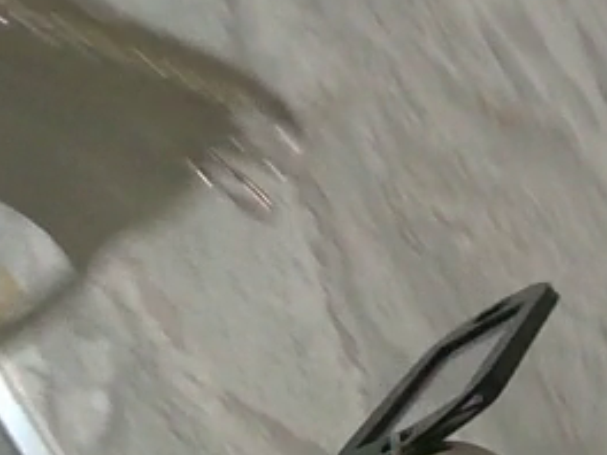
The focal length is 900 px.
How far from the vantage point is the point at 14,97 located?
0.311 m

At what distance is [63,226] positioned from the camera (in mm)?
297

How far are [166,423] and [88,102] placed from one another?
107 millimetres

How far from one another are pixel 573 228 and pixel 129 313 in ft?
0.451

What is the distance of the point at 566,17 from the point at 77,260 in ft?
0.557

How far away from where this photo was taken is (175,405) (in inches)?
10.93

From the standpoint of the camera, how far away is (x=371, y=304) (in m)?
0.263

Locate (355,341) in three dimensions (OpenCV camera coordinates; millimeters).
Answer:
(15, 33, 263)

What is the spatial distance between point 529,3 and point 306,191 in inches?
3.44

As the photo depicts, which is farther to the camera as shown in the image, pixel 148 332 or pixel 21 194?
pixel 21 194

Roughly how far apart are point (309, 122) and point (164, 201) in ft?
0.172

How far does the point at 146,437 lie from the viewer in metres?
0.279

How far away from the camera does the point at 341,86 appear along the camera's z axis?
275 mm

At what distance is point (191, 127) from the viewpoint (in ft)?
0.945

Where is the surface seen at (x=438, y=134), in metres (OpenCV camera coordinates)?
(0.040, -0.028, 0.263)

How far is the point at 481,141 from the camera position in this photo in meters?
0.259

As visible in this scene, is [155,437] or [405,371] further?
[155,437]

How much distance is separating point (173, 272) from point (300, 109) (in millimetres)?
64

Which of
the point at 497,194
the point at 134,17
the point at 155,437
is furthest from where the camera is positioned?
the point at 134,17

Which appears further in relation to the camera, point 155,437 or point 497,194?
point 155,437

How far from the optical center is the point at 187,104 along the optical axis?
29.0cm

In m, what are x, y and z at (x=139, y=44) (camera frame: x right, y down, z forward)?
(-0.053, -0.060, 0.297)

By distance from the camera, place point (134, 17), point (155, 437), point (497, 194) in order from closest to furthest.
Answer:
point (497, 194) < point (155, 437) < point (134, 17)
